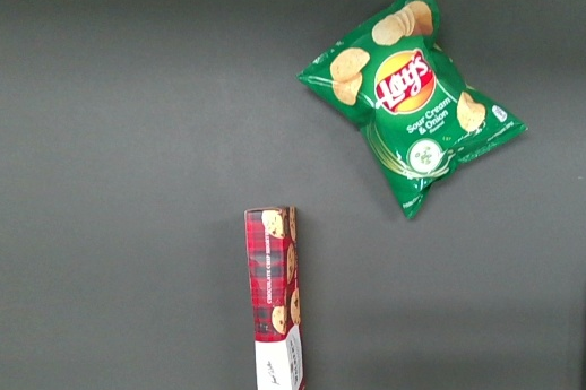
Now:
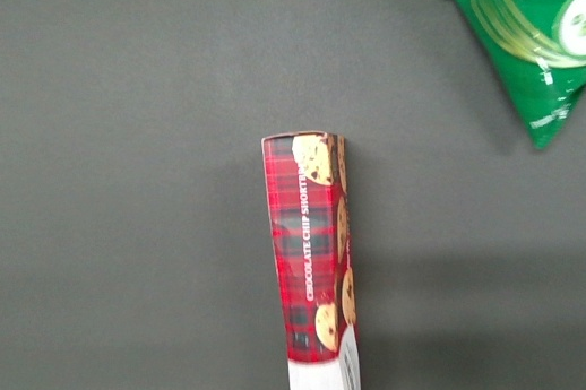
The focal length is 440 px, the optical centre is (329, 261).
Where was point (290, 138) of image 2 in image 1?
[260, 211]
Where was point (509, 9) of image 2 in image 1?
[383, 146]
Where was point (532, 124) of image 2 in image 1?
[403, 205]
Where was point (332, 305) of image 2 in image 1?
[282, 307]
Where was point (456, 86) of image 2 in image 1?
[363, 179]
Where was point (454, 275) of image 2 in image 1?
[363, 294]
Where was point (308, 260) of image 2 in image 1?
[269, 280]
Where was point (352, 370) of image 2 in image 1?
[295, 351]
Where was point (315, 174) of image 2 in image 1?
[274, 232]
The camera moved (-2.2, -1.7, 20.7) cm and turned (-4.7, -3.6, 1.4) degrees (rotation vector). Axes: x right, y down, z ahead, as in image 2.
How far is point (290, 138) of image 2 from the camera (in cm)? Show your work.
Match in image 1: (260, 211)
Lens distortion: small
Corrected for the turn = (260, 211) rotated by (4.7, 3.6, -1.4) degrees = (286, 176)
Shift in y = 176 - 138 = 38 px
Pixels from centre = 176 - 261 = -85 px
Depth = (focal length * move down - pixels from centre * move ahead) / shift = (440 * (-1.7) - (-85) * 20.7) / 38 = (-748 - (-1759.5)) / 38 = 1011.5 / 38 = 26.6 cm
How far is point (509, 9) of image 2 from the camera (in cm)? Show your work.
Match in image 1: (383, 146)
Lens distortion: small
Corrected for the turn = (383, 146) rotated by (4.7, 3.6, -1.4) degrees = (410, 103)
Shift in x = 410 - 509 = -99 px
Pixels from centre = 410 - 329 = 81 px
Depth = (focal length * move right - pixels from centre * move ahead) / shift = (440 * (-2.2) - 81 * 20.7) / (-99) = (-968 - 1676.7) / (-99) = -2644.7 / (-99) = 26.7 cm
